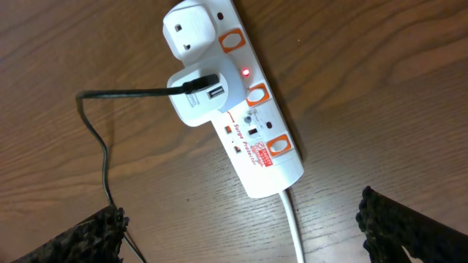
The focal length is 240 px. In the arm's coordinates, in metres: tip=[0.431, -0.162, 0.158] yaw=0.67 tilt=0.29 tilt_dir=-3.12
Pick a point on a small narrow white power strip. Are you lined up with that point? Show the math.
Small narrow white power strip: pixel (203, 30)
Spot straight below the gripper: (267, 130)
Gap right in the image ≈ -0.059 m
Gap up in the image ≈ 0.091 m
Image right, in the arm's axes = (cos(yaw), sin(yaw)) = (cos(0.67), sin(0.67)) = (0.784, 0.621)
Image up, in the arm's axes = (-sin(yaw), cos(yaw)) = (-0.621, 0.784)
Move = gap right × image right + gap up × image up = -0.059 × (0.784, 0.621) + 0.091 × (-0.621, 0.784) = (-0.103, 0.035) m
Target = tip + move = (0.431, -0.162) + (-0.103, 0.035) = (0.328, -0.127) m
Distance to move = √((-0.103)² + 0.035²) = 0.109 m
Lined up (within 0.02 m)? 0.109 ≥ 0.02, so no
